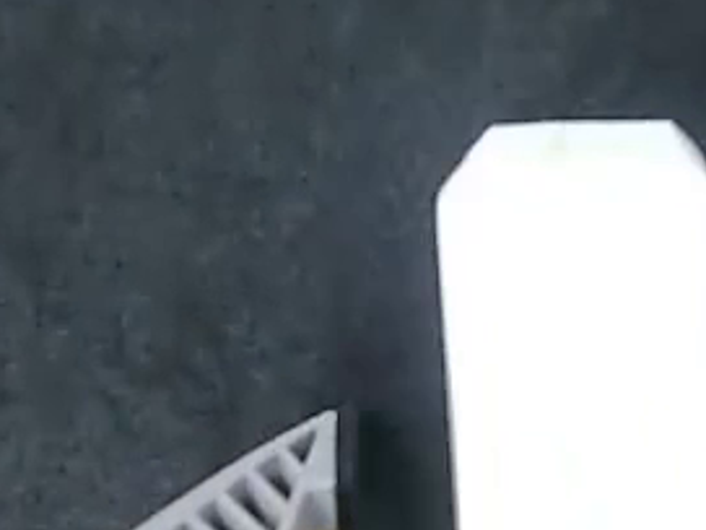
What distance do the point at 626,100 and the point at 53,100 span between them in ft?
0.23

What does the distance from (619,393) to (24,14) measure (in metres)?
0.09

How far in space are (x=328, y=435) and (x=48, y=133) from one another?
53 mm

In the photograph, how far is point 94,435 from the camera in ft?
0.49

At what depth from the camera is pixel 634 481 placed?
0.11 meters

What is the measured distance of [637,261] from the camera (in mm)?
106

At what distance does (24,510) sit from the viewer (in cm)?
15.1

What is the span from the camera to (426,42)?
0.14m

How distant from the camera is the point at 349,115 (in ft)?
0.46

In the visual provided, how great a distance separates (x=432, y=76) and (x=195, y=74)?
0.03 m

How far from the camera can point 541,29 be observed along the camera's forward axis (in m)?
0.13

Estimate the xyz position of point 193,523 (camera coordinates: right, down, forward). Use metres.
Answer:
(-0.015, 0.024, 0.110)

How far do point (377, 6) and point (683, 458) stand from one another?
6.3 centimetres

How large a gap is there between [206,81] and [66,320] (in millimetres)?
34

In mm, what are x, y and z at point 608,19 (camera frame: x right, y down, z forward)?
(29, -28, 133)

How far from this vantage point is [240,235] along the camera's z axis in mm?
143

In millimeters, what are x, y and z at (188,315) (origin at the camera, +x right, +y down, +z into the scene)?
(-20, 6, 145)

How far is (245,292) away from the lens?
144 millimetres
